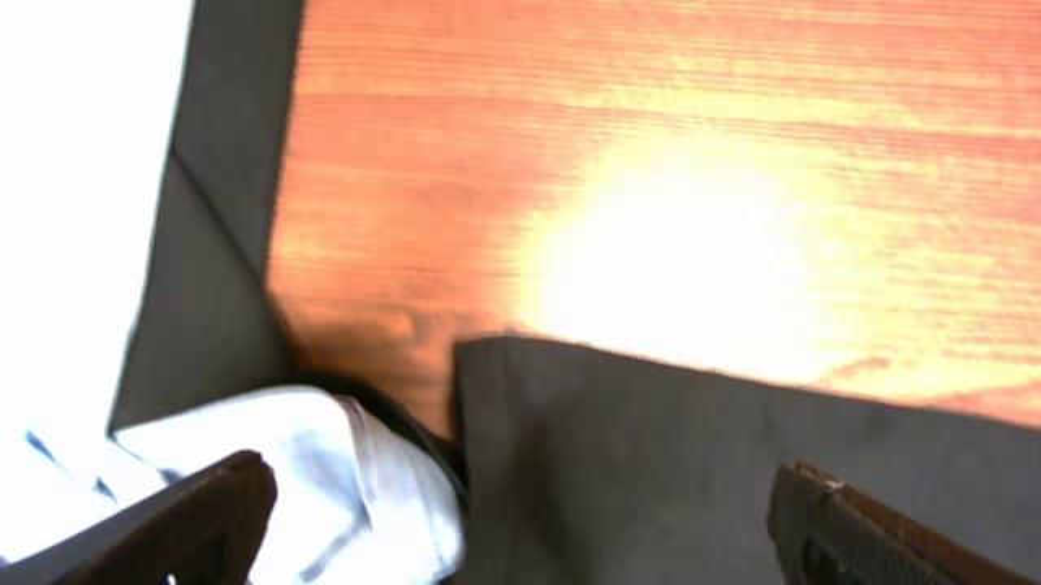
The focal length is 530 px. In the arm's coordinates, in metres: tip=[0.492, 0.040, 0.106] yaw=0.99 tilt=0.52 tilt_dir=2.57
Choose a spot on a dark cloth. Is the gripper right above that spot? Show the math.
Dark cloth: at (627, 449)
Where the gripper would land: (520, 400)
Error right in the image ≈ 0.042 m
Error up in the image ≈ -0.018 m
Image right, in the arm's axes = (cos(yaw), sin(yaw)) = (cos(0.99), sin(0.99)) = (0.549, 0.836)
Image up, in the arm's axes = (-sin(yaw), cos(yaw)) = (-0.836, 0.549)
Move = error right × image right + error up × image up = 0.042 × (0.549, 0.836) + (-0.018) × (-0.836, 0.549) = (0.038, 0.025) m
New position = tip + move = (0.492, 0.040) + (0.038, 0.025) = (0.530, 0.065) m
Length of the move = √(0.038² + 0.025²) = 0.045 m
Lined up (within 0.02 m)? 0.045 ≥ 0.02, so no
